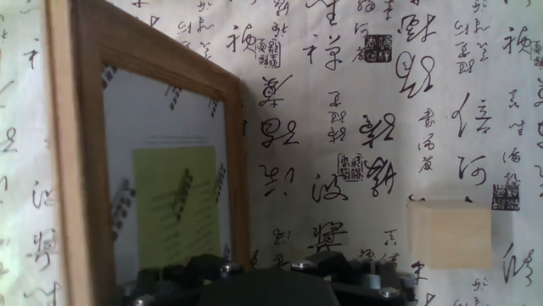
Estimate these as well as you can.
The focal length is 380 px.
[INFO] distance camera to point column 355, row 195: 42.0 centimeters
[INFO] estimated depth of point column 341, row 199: 42.0 centimeters
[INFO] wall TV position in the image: wall TV not visible
